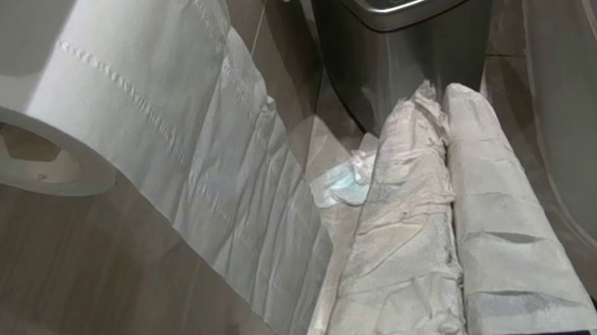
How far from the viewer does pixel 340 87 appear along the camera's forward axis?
2.746ft

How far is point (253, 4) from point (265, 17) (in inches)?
1.63

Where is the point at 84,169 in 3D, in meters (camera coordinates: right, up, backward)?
(-0.068, 0.000, -0.202)

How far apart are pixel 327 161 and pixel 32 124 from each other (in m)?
0.699

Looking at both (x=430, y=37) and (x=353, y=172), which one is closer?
(x=430, y=37)

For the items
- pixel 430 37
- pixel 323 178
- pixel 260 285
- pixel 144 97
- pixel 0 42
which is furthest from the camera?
pixel 323 178

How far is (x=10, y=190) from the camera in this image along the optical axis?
0.308m

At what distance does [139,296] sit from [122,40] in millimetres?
273

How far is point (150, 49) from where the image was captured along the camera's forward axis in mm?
212

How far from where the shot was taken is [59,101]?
178mm

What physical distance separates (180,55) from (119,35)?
0.035 meters

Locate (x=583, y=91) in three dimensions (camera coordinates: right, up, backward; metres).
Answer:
(0.325, 0.086, -0.630)

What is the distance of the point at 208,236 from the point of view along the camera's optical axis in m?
0.269

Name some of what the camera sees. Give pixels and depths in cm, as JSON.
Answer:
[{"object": "toilet paper roll", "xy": [72, 16], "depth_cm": 18.8}]

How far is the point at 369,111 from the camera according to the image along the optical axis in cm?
80.2

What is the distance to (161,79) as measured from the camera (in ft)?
0.721

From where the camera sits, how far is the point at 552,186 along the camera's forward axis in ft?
2.559

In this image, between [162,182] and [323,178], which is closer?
[162,182]
